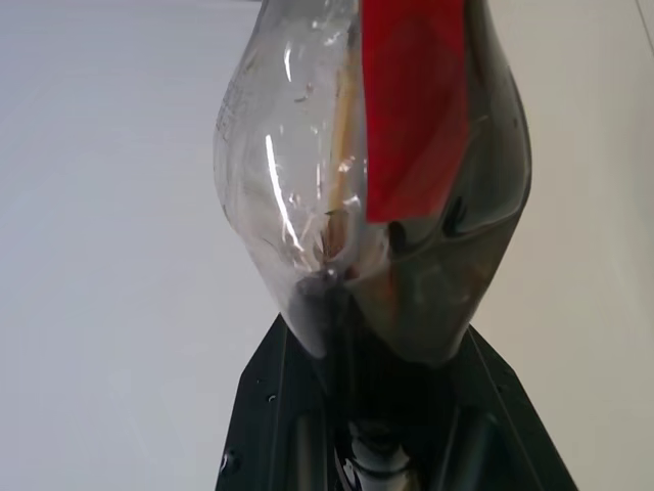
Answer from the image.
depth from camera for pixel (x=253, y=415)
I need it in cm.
6.2 cm
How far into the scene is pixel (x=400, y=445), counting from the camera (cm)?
6.9 cm
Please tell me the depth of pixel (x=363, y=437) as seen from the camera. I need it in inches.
2.7 in
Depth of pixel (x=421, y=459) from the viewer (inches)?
2.7 in
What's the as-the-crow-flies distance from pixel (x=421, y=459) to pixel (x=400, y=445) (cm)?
0.4 cm
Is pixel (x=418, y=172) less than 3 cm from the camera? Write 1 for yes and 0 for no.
0
